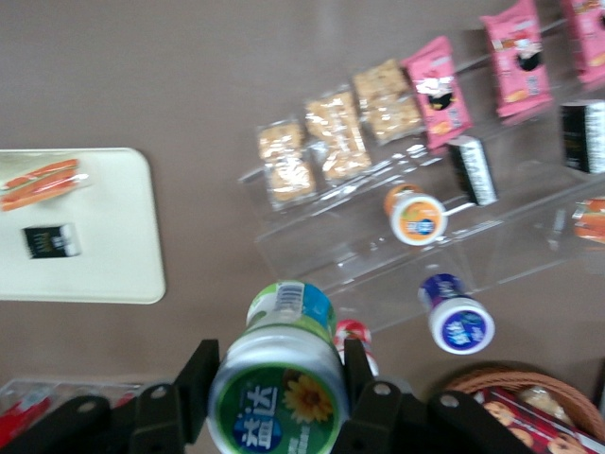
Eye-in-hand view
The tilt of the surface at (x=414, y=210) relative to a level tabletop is 2°.
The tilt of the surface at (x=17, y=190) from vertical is 24°.
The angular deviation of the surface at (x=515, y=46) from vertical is 83°.
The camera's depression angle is 73°.
